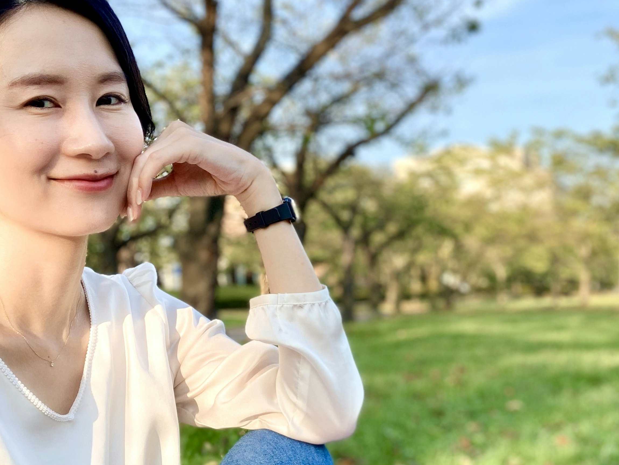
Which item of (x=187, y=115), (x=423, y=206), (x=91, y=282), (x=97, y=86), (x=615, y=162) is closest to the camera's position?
(x=97, y=86)

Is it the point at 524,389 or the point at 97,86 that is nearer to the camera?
the point at 97,86

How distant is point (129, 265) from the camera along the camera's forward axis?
10622mm

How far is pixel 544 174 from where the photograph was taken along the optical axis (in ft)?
94.7

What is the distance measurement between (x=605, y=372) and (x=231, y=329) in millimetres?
7064

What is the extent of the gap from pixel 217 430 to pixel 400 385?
606 cm

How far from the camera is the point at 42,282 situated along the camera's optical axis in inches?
53.2

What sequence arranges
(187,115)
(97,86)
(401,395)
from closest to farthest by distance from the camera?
1. (97,86)
2. (401,395)
3. (187,115)

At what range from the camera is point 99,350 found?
1404mm

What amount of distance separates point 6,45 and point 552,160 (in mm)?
27366

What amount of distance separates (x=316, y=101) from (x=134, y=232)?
124 inches

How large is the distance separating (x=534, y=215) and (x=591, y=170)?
3.05m

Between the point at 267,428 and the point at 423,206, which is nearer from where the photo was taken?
the point at 267,428

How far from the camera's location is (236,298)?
10365mm

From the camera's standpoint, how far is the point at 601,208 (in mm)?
26474

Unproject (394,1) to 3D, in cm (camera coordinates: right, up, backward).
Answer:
(76, 206, -713)

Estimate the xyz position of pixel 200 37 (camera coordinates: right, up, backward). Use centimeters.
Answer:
(-99, 176, -719)

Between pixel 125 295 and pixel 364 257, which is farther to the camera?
pixel 364 257

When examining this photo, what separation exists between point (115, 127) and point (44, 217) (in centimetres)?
19

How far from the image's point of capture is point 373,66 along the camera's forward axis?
10.3 m

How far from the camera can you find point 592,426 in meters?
5.43

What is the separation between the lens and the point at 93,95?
4.14ft

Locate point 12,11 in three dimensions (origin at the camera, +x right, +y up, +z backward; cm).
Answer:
(-46, 34, -122)
